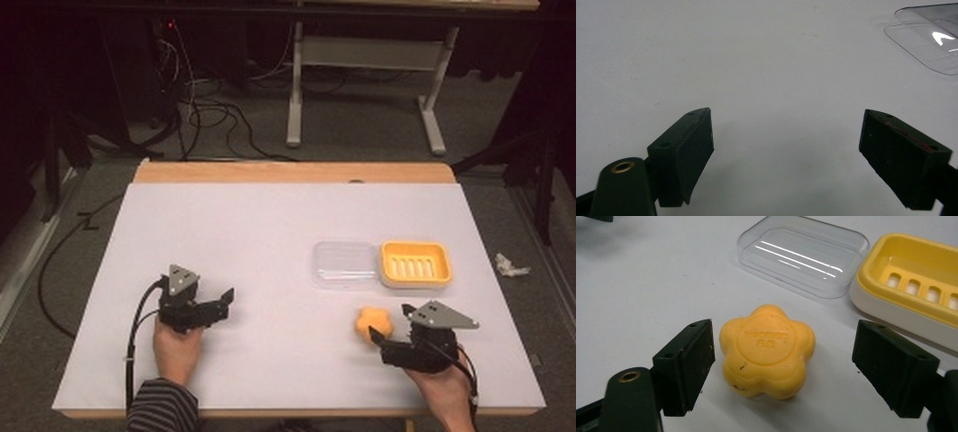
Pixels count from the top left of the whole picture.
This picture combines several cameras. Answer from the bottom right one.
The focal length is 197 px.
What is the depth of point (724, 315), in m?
0.179
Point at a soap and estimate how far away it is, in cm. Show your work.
Location: (767, 351)
Opposite edges: (721, 348), (812, 354)
Apparent size = sqrt((812 - 721)^2 + (354 - 348)^2) = 91 px
True size: about 5.9 cm
Depth = focal length * true size / apparent size = 197 * 5.9 / 91 = 12.8 cm
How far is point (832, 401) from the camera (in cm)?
13.3
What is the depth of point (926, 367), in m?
0.064
